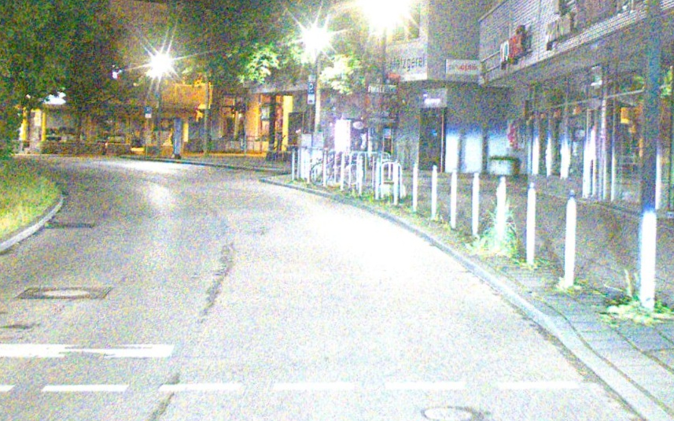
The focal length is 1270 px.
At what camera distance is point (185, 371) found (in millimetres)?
8488

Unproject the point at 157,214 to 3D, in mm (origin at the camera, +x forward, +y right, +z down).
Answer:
(24521, -3419, 66)

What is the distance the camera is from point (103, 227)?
21536 mm

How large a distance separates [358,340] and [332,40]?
37.2m

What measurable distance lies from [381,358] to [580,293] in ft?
11.1

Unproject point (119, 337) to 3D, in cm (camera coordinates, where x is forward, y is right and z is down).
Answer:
(994, -168, 93)

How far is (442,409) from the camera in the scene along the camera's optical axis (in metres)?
7.25

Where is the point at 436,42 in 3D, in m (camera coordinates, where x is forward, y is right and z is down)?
(46.35, 3.64, -5.91)

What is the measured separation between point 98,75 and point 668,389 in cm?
7006

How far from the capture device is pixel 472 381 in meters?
8.05

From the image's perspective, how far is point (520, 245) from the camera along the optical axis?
53.2 feet

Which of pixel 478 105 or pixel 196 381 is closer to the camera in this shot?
pixel 196 381

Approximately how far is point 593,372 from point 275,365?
2.15m

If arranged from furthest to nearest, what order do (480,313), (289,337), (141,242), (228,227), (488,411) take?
1. (228,227)
2. (141,242)
3. (480,313)
4. (289,337)
5. (488,411)

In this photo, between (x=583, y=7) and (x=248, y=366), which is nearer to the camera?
(x=248, y=366)

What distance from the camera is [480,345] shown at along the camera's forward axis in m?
9.48

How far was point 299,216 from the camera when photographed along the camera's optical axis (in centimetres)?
2459

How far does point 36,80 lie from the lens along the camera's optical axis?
29.9 metres

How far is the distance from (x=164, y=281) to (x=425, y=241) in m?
5.88

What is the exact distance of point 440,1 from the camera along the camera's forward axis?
46.3m

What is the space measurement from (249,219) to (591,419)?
55.1ft

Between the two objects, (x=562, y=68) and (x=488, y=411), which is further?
(x=562, y=68)

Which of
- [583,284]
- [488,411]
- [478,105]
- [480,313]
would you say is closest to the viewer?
[488,411]
